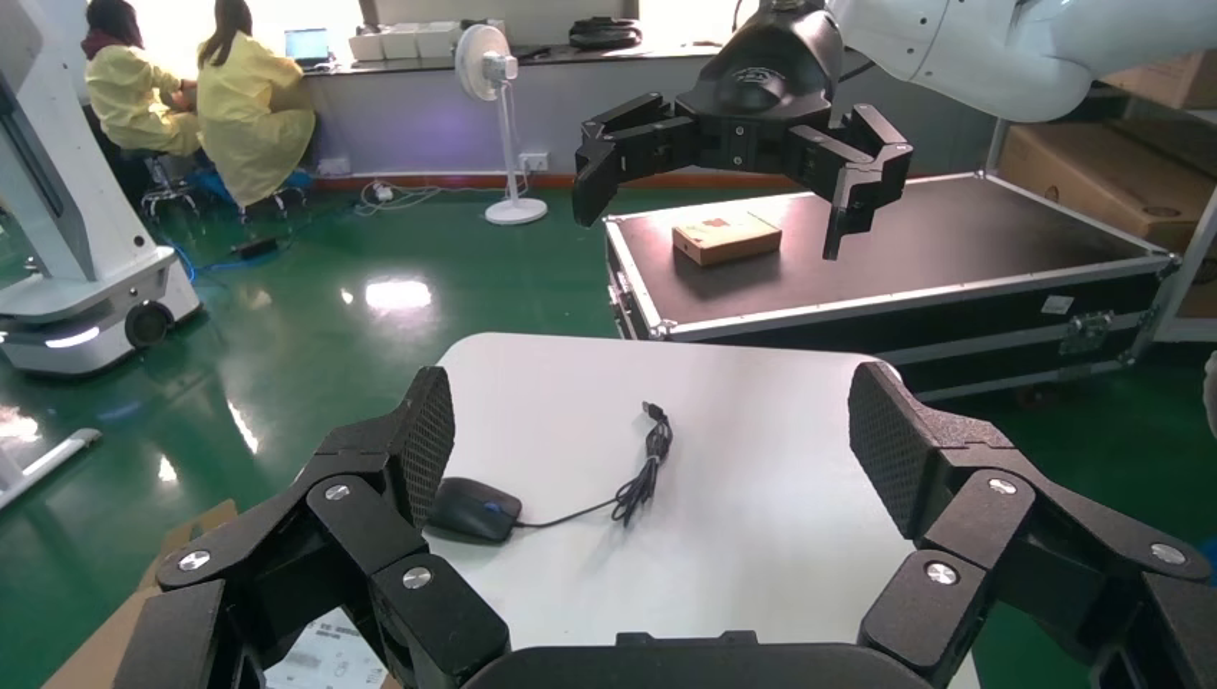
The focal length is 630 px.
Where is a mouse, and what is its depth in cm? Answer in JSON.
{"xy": [475, 508], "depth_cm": 58.5}
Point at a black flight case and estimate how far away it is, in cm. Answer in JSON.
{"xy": [919, 259], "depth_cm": 158.2}
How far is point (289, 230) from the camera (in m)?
3.375
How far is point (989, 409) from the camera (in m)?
1.883
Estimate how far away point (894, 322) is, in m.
1.443
